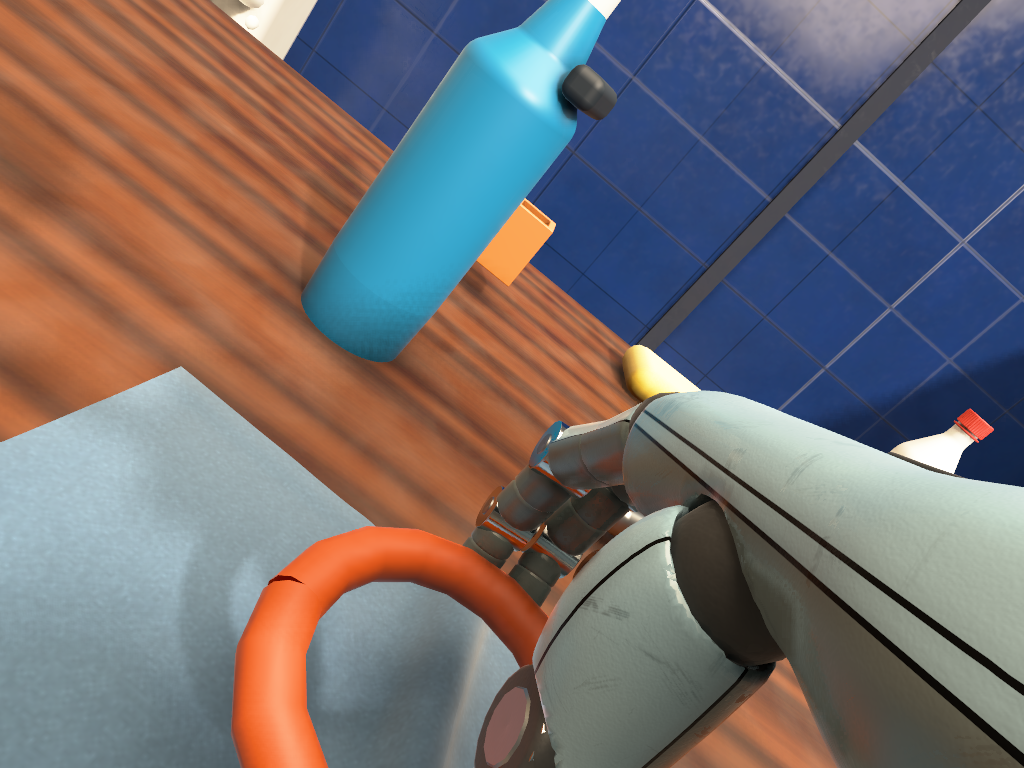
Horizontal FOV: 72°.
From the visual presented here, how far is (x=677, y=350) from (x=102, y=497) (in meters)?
2.35

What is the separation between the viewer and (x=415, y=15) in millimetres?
2171

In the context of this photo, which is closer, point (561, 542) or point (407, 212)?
point (561, 542)

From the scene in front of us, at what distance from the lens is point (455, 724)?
24.0 cm

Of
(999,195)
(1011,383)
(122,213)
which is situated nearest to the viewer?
(122,213)

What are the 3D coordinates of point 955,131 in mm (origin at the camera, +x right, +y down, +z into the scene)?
(1320, -752, 2108)

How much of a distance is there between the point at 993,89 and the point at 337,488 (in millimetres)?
2456

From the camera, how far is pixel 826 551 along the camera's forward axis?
78mm

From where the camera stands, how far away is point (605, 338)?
81.2cm

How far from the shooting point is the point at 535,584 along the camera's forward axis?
0.756ft

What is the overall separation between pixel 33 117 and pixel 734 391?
2364mm

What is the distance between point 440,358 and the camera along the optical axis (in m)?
0.48

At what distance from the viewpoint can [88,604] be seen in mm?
201

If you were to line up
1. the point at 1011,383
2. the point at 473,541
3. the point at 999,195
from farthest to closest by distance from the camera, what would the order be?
the point at 1011,383, the point at 999,195, the point at 473,541

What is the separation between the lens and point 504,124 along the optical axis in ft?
1.14

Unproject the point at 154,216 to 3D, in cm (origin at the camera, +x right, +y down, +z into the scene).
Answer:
(-19.1, -8.9, 37.7)

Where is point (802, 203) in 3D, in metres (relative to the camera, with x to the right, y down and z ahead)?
(0.917, -0.570, 2.234)

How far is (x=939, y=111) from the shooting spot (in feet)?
6.87

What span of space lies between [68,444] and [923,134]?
96.83 inches

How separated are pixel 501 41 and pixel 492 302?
30.9cm

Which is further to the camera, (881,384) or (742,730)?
(881,384)

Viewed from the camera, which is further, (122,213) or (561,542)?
(122,213)

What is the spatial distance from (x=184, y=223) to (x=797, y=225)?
220.4 cm
